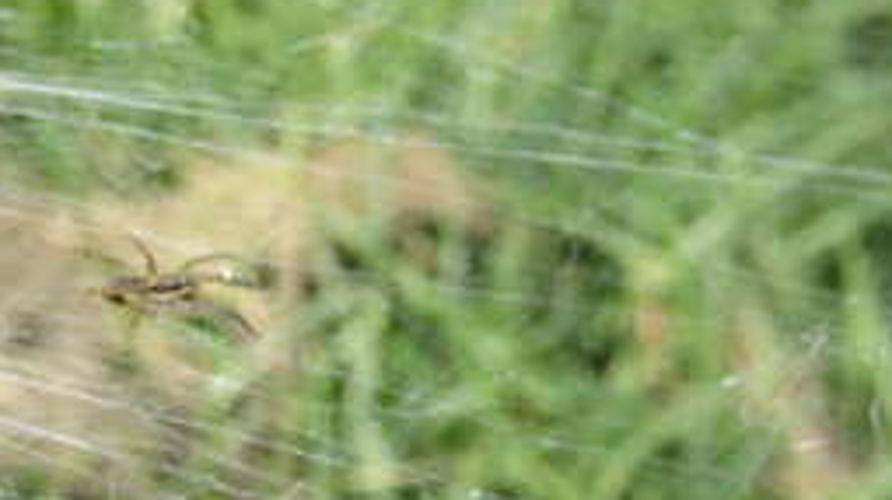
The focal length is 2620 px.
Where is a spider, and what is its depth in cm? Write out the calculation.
Pixel: (176, 288)
Opposite edges: (103, 284), (257, 330)
Apparent span = sqrt((257 - 103)**2 + (330 - 284)**2) = 161 px
Actual span ~ 1.8 cm
Distance = focal length * actual span / apparent span = 2620 * 1.8 / 161 = 29.3 cm
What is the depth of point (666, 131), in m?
0.346
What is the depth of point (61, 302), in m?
0.291
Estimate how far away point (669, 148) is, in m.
0.342
